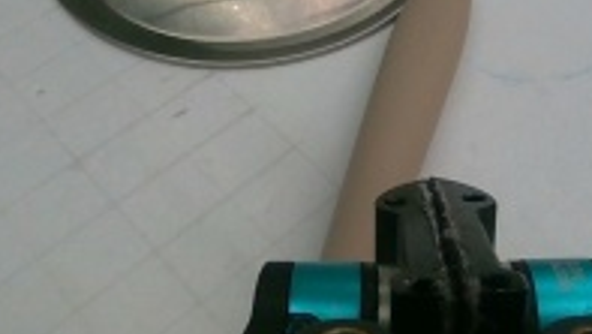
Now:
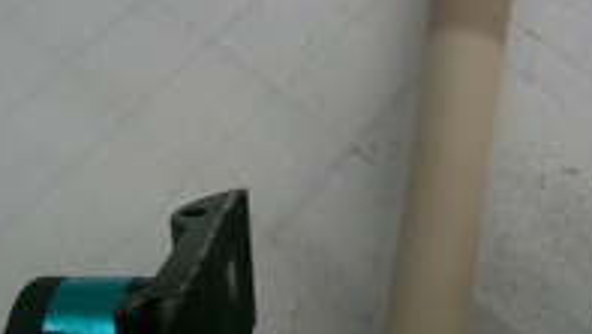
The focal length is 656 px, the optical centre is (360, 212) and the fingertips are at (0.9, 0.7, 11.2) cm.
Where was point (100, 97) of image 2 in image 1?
[58, 291]
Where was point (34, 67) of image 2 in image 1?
[12, 258]
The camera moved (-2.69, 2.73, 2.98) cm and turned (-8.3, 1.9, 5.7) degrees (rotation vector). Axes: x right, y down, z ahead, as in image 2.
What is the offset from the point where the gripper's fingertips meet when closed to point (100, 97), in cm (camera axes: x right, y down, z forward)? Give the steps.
Match in image 1: (58, 291)
Lens distortion: small
With the camera's turn undone = (58, 291) rotated by (8.3, -1.9, -5.7) degrees = (39, 227)
Parallax in y = 227 − 97 = 130 px
Pixels from centre = 227 − 212 = 15 px
Depth = (focal length × move down − pixels from centre × move ahead) / parallax = (656 × 2.73 − 15 × 2.98) / 130 = (1790.88 − 44.7) / 130 = 1746.18 / 130 = 13.4 cm
Right of the camera = (x − centre x) × depth / focal length = (100 − 360) × 13.4 / 656 = -5.3 cm
Down from the camera = (y − centre y) × depth / focal length = (97 − 212) × 13.4 / 656 = -2.3 cm
From the fingertips = (right, down, depth) − fingertips = (-5.3, -2.3, 13.4) − (0.9, 0.7, 11.2) = (-6.2, -3.0, 2.2) cm
Between the fingers? no
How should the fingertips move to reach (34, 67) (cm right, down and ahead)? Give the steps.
Match in image 1: (12, 258)
Lens distortion: small
With the camera's turn undone = (12, 258) rotated by (8.3, -1.9, -5.7) degrees = (-13, 199)
Parallax in y = 199 − 67 = 132 px
Pixels from centre = 199 − 212 = -13 px
Depth = (focal length × move down − pixels from centre × move ahead) / parallax = (656 × 2.73 − (-13) × 2.98) / 132 = (1790.88 − (-38.74)) / 132 = 1829.62 / 132 = 13.9 cm
Right of the camera = (x − centre x) × depth / focal length = (34 − 360) × 13.9 / 656 = -6.9 cm
Down from the camera = (y − centre y) × depth / focal length = (67 − 212) × 13.9 / 656 = -3.1 cm
From the fingertips = (right, down, depth) − fingertips = (-6.9, -3.1, 13.9) − (0.9, 0.7, 11.2) = (-7.8, -3.8, 2.7) cm
Between the fingers? no
